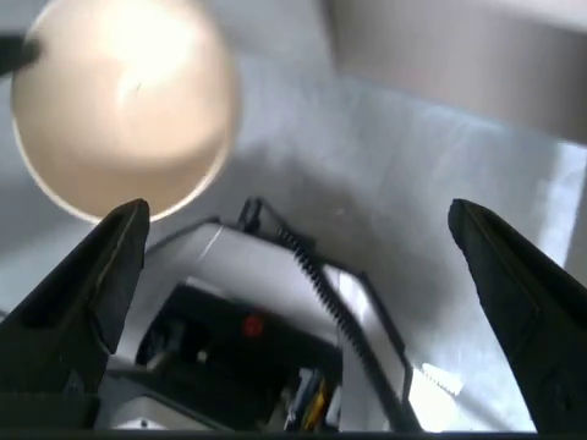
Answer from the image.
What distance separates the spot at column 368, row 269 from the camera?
The distance between the camera and the spot at column 368, row 269 comes out to 0.774 metres.
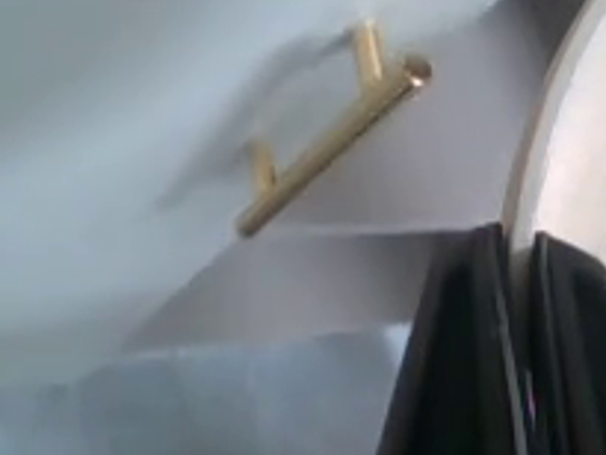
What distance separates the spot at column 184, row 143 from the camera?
The distance between the camera and the spot at column 184, row 143 comes out to 0.381 metres.
